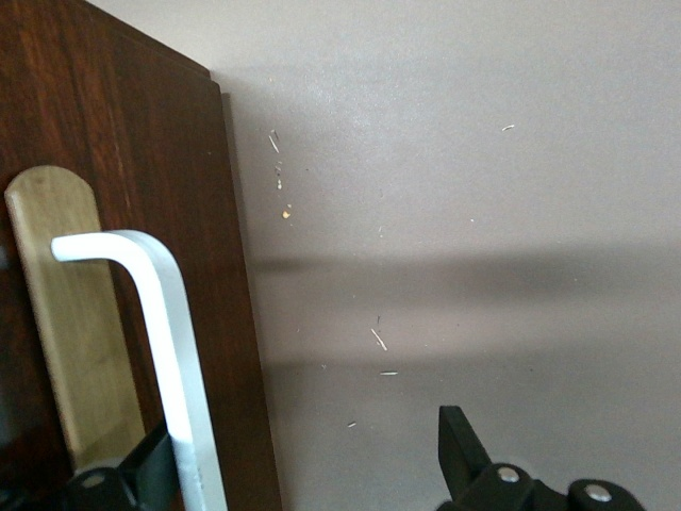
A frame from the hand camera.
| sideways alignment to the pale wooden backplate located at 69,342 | 74 mm to the left. |
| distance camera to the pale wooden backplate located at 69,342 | 125 mm. |
